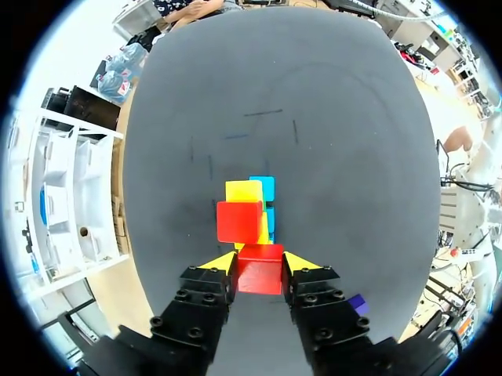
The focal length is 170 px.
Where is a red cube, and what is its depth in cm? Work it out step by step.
Pixel: (238, 218)
Edges: (216, 222), (260, 222)
Size in the image = 260 - 216 = 44 px
Physical size ≈ 3.2 cm
Depth = focal length × physical size / size in the image = 170 × 3.2 / 44 = 12.4 cm
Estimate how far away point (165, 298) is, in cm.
25.4
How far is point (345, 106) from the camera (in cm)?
21.6
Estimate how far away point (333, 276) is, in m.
0.071
